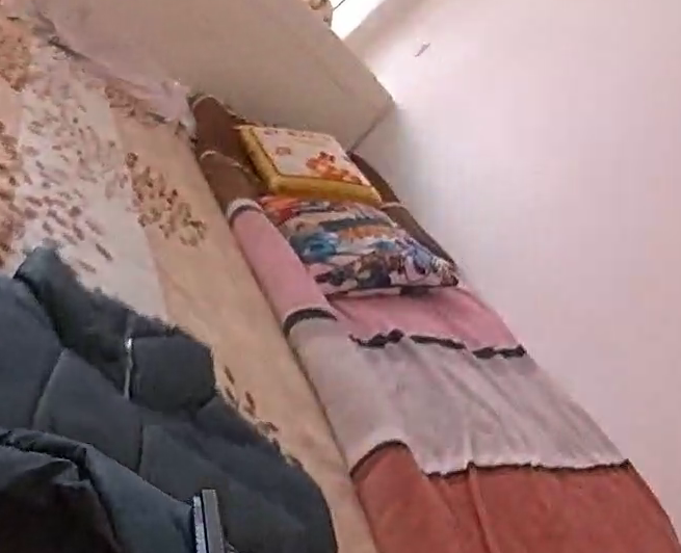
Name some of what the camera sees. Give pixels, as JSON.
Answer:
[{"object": "dark blue quilted puffer jacket", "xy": [24, 431]}]

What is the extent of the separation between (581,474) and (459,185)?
45.51 inches

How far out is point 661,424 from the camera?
1.286 m

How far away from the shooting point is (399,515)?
2.749 feet

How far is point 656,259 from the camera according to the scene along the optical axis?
4.926 ft

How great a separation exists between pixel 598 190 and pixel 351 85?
106.9 centimetres

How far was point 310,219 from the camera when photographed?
1516 mm

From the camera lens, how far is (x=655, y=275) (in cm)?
148.1

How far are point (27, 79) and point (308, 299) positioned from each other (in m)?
0.705

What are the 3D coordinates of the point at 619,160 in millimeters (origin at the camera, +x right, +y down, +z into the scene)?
(832, -352, 1715)

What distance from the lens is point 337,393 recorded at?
102.7 cm

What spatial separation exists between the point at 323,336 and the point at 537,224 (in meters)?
0.951

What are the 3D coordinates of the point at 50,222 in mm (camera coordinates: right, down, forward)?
(-358, -75, 734)

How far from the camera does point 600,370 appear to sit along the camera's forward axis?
145.5 cm

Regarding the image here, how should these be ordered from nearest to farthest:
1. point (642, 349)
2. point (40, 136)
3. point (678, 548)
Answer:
point (40, 136) < point (678, 548) < point (642, 349)

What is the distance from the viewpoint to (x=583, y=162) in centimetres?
179.7

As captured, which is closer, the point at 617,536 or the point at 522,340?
the point at 617,536

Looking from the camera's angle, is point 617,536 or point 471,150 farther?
point 471,150
